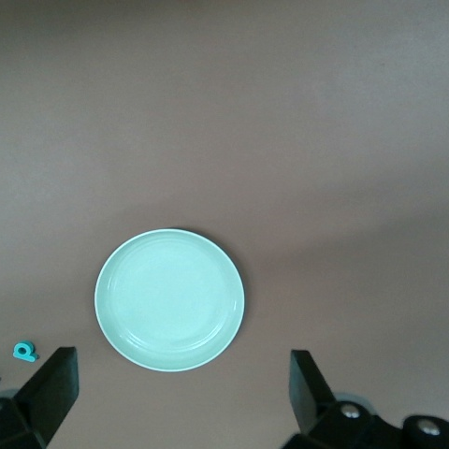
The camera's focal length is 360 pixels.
<question>how much distance between gripper fingers and the green plate at (170, 298)
(A) 576 mm
(B) 204 mm
(C) 343 mm
(D) 969 mm</question>
<answer>C</answer>
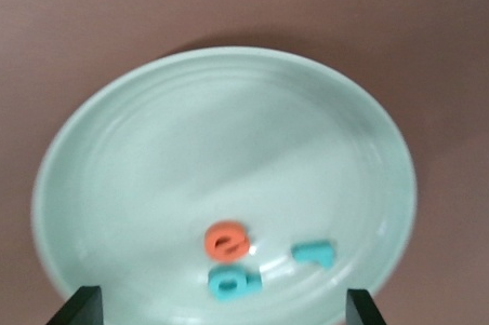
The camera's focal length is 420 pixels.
<question>how much distance between gripper fingers and the plate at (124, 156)
(A) 64 mm
(B) 98 mm
(C) 42 mm</question>
<answer>B</answer>
